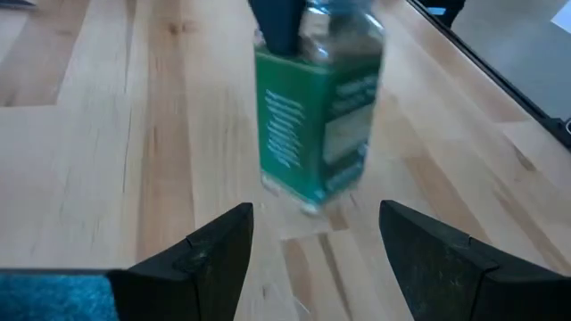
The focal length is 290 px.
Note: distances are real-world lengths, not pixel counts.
Going straight from the spot at pixel <252, 60> to the spot at pixel <220, 15> covers 8.8 centimetres.
The depth of the spot at pixel <205, 93> is 22.9 centimetres.
The distance of the spot at pixel <515, 228> from the spot at pixel <286, 133> is about 17.8 centimetres.
Of the spot at pixel <286, 133> and the spot at pixel <420, 84>, the one farther from the camera is the spot at pixel <420, 84>.
